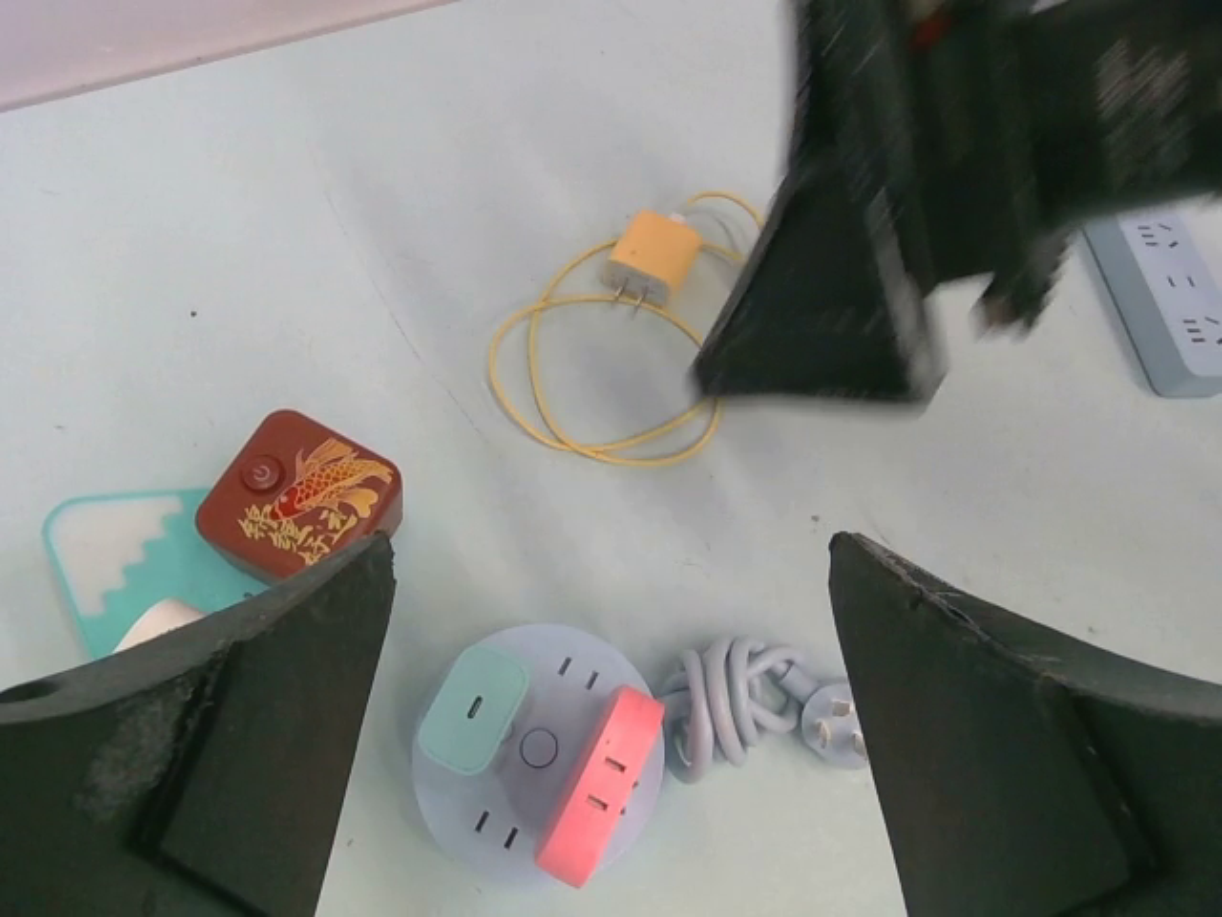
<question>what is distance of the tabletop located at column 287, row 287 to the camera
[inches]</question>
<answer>16.4 inches</answer>
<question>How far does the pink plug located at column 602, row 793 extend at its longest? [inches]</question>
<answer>2.5 inches</answer>
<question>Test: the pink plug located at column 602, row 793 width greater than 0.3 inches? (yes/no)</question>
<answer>yes</answer>
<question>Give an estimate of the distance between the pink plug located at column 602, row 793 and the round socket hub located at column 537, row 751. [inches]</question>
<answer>2.5 inches</answer>
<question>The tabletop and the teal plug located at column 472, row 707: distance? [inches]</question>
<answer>10.9 inches</answer>
